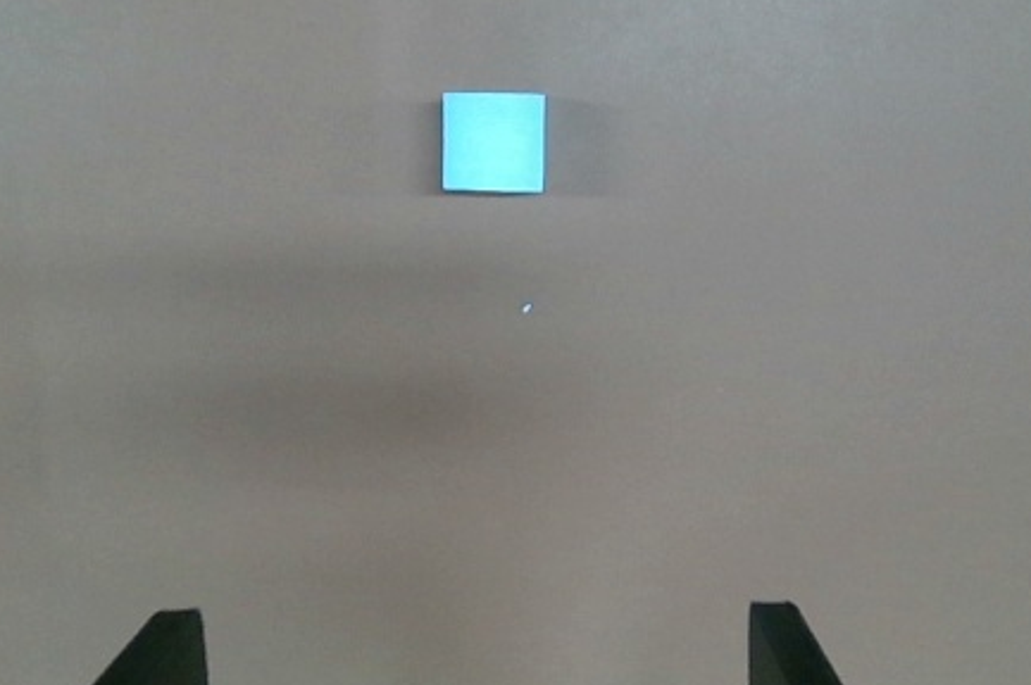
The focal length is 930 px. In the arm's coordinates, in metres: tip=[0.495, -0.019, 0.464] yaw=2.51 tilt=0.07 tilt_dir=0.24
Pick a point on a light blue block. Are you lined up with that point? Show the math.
Light blue block: at (494, 129)
Where the gripper would land: (547, 256)
Gap right in the picture ~ -0.030 m
Gap up in the picture ~ 0.086 m
Picture right, in the arm's axes = (cos(yaw), sin(yaw)) = (cos(2.51), sin(2.51)) = (-0.807, 0.590)
Picture up, in the arm's axes = (-sin(yaw), cos(yaw)) = (-0.590, -0.807)
Move = gap right * picture right + gap up * picture up = -0.030 * (-0.807, 0.590) + 0.086 * (-0.590, -0.807) = (-0.027, -0.087) m
Target = tip + move = (0.495, -0.019) + (-0.027, -0.087) = (0.468, -0.106) m
Distance to move = sqrt((-0.027)**2 + (-0.087)**2) = 0.091 m
Lined up (within 0.02 m)? 0.091 >= 0.02, so no
